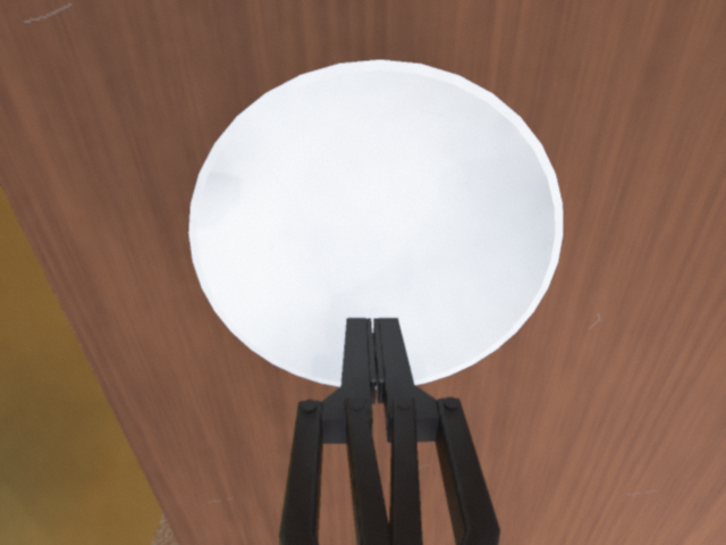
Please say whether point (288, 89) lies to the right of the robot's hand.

Nope

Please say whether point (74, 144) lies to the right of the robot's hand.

Nope

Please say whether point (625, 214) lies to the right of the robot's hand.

Yep

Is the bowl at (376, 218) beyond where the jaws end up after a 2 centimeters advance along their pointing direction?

Yep

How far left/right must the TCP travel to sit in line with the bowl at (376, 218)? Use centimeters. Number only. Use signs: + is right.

+0.4

